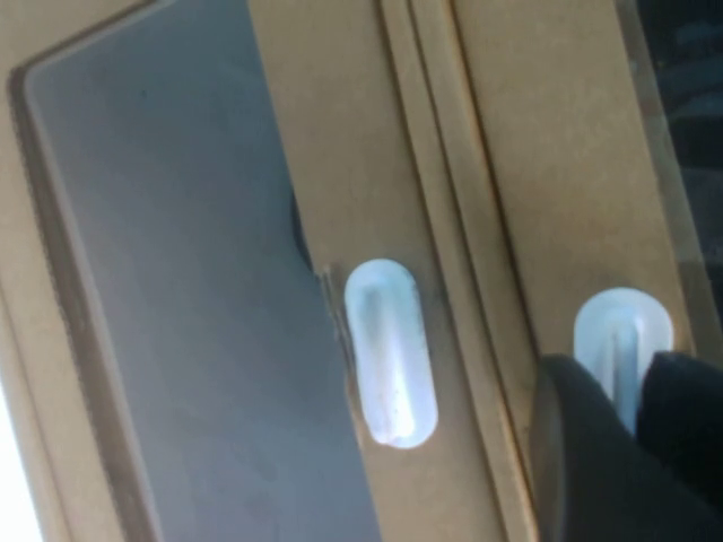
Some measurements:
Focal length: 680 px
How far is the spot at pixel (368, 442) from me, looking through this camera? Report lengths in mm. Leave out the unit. 143
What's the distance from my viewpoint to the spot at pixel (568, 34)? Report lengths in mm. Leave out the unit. 119
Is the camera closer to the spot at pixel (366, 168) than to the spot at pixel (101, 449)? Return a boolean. True
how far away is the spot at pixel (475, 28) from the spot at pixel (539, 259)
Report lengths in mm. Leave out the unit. 44
